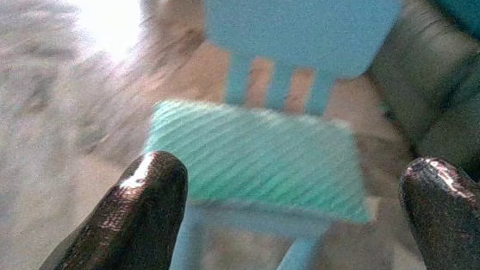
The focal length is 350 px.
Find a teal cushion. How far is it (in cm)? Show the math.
Pixel: (274, 160)
Edges: (146, 145), (359, 171)
Span in pixels = √((359 - 146)² + (171 - 145)²) = 215 px
Actual span ≈ 40.7 cm
Depth = focal length × actual span / span in pixels = 350 × 40.7 / 215 = 66.3 cm
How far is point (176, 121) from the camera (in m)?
0.678
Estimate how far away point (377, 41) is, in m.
0.696
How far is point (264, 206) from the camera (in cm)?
63.5
